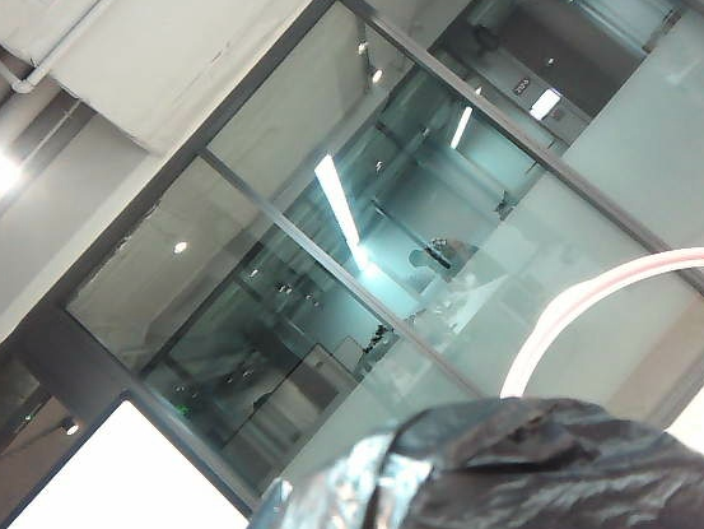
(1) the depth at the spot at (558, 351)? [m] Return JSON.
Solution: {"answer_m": 2.85}
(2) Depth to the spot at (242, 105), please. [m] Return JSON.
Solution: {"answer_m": 2.99}
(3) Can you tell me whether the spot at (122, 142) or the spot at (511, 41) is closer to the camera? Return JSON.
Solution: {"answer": "spot at (122, 142)"}
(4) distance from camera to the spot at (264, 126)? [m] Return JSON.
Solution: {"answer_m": 3.29}
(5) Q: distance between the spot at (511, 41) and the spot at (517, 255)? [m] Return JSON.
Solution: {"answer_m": 1.52}
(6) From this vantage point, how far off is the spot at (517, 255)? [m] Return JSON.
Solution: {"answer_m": 2.92}
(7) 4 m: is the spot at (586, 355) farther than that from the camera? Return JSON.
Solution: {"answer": false}
